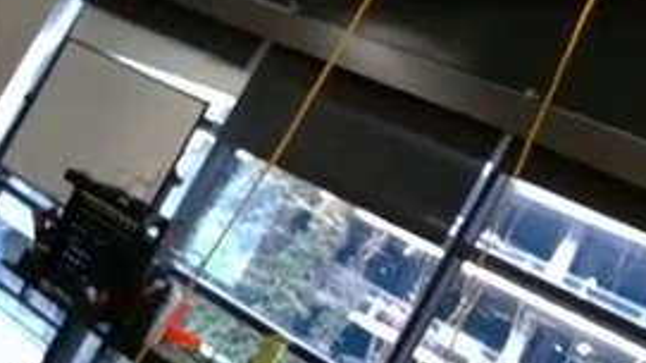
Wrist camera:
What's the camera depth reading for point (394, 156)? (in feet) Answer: 12
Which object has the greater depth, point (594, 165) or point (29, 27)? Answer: point (29, 27)
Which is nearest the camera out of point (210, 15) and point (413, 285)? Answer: point (413, 285)
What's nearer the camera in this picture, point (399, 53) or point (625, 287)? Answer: point (625, 287)
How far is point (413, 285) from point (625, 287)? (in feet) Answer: 3
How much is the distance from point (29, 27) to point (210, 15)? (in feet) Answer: 4
